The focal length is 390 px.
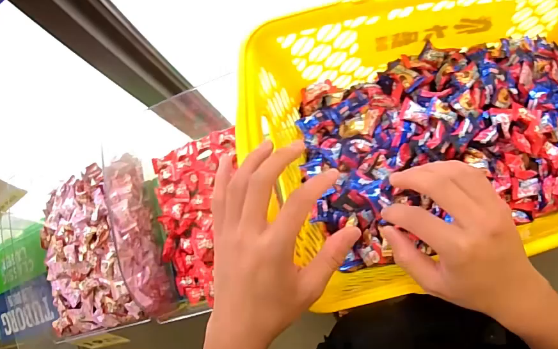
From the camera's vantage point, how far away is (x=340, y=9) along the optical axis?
0.39 m

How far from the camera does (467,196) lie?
255 mm

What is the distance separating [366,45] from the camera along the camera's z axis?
1.497ft

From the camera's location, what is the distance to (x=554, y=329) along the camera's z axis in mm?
256

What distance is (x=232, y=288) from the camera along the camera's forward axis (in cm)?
29.2

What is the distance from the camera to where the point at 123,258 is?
0.58 m

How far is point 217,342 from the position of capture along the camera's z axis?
0.989 feet

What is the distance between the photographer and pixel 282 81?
0.48 m

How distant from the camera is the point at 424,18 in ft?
1.36
